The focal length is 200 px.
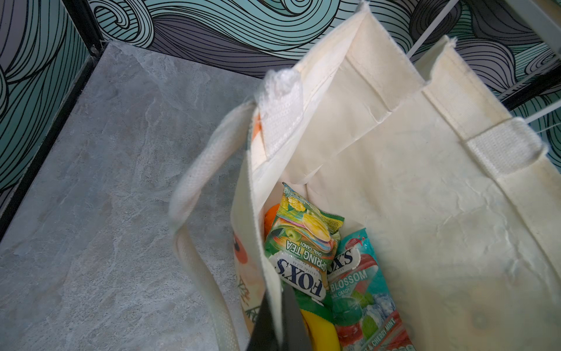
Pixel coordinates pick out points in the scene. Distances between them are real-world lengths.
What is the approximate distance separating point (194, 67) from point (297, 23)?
26.6 cm

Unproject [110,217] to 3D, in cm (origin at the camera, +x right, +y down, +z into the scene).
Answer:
(-26.0, 5.4, 30.7)

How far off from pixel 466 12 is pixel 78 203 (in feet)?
2.811

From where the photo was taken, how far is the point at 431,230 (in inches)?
8.40

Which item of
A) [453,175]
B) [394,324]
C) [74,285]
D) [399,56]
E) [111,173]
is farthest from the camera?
[111,173]

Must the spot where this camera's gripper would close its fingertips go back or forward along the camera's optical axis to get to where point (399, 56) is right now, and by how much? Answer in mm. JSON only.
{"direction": "forward", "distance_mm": 32}

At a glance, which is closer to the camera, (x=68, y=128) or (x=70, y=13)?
(x=68, y=128)

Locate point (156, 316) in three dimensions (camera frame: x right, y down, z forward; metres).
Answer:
(-0.168, 0.178, 0.275)

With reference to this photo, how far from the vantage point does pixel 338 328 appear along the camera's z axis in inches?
10.28

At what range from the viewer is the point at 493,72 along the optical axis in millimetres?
580

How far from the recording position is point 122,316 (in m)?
0.265

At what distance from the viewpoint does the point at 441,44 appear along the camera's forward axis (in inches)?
5.93

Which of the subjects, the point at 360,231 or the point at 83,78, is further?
the point at 83,78

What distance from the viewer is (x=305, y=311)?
24.6 cm

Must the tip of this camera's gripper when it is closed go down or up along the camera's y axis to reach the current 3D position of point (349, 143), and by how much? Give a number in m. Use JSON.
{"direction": "up", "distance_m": 0.086}

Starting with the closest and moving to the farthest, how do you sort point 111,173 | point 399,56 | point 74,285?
point 399,56
point 74,285
point 111,173

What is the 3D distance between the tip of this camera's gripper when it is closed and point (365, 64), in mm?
150

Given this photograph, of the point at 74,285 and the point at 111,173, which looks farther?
the point at 111,173

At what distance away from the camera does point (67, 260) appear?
0.272 metres

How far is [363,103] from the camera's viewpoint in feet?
0.522

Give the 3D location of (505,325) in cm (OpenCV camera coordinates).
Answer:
(20.8, 12.2, 17.7)

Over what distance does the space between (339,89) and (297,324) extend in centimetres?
15.5

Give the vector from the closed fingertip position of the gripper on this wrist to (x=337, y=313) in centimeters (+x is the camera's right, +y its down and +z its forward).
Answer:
(8.4, 11.9, 17.3)

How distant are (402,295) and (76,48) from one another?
2.419 ft

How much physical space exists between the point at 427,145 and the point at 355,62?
10.8 centimetres

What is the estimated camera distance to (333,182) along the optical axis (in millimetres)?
311

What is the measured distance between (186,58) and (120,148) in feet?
0.954
